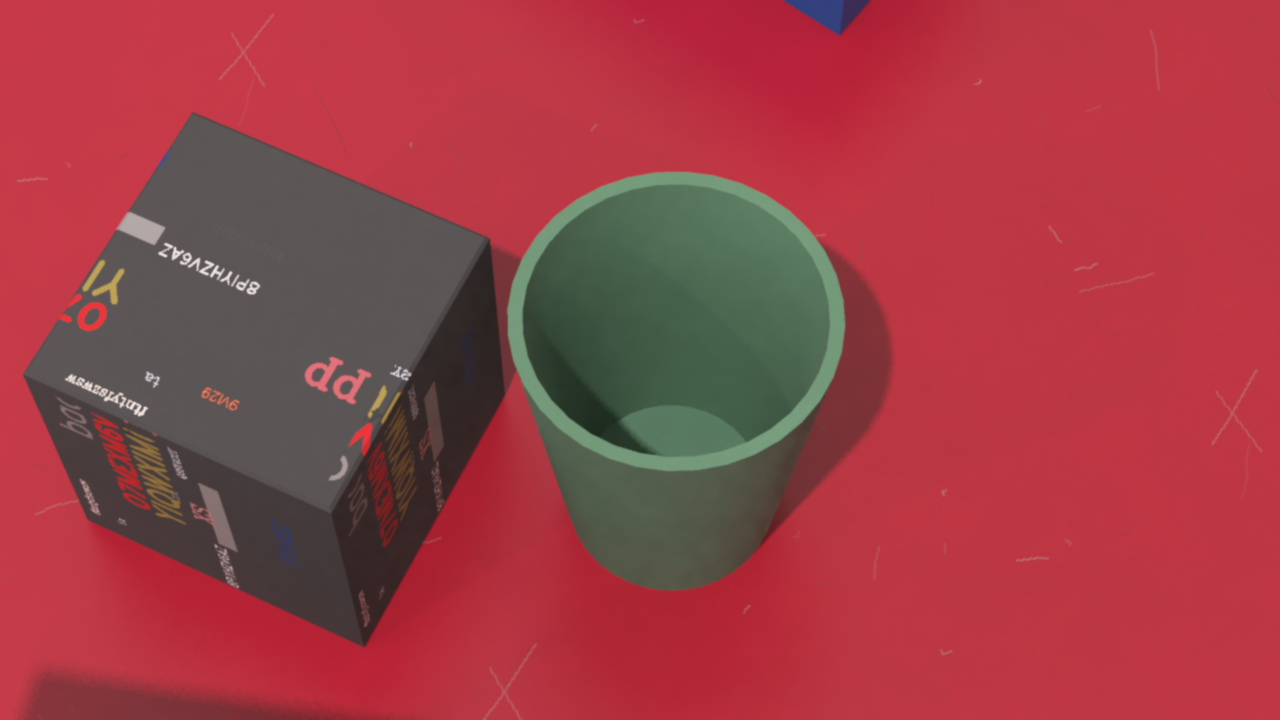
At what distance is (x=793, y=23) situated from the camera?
2.265 ft

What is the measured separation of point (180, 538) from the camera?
60.8cm

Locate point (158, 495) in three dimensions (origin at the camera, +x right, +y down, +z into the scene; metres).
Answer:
(-0.103, 0.029, 0.589)

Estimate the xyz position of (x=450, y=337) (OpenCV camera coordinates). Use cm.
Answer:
(-4.0, -0.5, 57.8)

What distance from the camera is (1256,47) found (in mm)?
687

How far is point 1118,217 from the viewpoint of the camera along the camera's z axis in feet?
2.183

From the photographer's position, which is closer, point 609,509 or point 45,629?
point 609,509

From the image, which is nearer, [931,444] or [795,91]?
[931,444]

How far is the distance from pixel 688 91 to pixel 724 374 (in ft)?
0.302

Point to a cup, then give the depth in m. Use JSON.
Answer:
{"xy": [674, 367], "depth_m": 0.625}

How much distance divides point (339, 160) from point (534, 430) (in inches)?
3.45

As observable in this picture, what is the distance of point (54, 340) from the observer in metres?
0.564

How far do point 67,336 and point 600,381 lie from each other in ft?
0.398

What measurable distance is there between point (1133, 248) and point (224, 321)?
226mm

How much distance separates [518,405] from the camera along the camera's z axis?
25.30 inches

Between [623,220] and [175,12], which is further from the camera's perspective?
[175,12]

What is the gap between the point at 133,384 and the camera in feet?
1.836

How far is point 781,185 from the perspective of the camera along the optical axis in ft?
2.196
